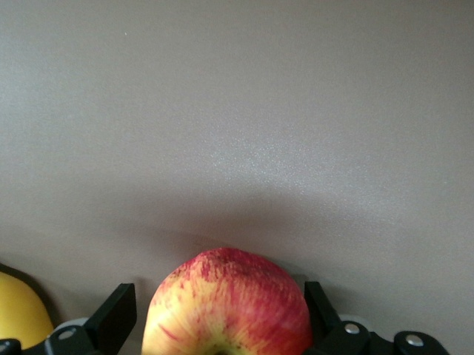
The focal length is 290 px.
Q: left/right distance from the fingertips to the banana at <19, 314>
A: left 9.7 cm
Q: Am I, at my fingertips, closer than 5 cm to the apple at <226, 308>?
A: no
